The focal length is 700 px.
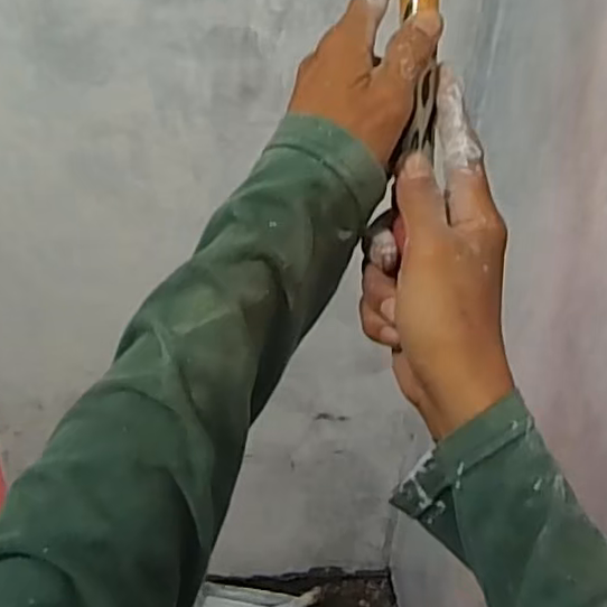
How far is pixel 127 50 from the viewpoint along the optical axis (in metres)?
1.089

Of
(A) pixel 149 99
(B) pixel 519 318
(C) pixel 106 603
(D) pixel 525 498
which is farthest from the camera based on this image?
(A) pixel 149 99

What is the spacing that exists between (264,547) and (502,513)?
1.489 meters

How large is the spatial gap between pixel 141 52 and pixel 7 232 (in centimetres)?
39.0

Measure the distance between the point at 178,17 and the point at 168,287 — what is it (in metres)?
0.843

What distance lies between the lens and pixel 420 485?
0.378 meters

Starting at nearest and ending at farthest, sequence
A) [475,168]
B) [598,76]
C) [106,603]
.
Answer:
[106,603] < [475,168] < [598,76]

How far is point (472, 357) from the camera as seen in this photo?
1.093ft

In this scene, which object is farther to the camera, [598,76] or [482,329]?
[598,76]

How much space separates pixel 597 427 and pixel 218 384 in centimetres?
58.9

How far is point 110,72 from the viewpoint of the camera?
1.101 m

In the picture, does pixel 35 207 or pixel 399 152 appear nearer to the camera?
pixel 399 152

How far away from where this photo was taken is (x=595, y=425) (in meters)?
0.789

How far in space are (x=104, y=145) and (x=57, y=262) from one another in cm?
22.9

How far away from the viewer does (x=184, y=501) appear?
326mm

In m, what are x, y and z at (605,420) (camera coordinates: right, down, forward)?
(0.323, 0.127, 0.767)

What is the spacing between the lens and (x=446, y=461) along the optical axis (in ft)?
1.148

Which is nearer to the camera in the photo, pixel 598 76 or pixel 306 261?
pixel 306 261

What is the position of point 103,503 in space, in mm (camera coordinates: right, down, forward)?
(-87, 87, 296)

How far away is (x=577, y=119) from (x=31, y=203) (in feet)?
2.770

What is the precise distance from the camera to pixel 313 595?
5.394 ft

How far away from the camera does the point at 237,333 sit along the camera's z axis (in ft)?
1.092

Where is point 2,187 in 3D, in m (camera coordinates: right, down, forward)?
(-0.503, -0.193, 1.166)
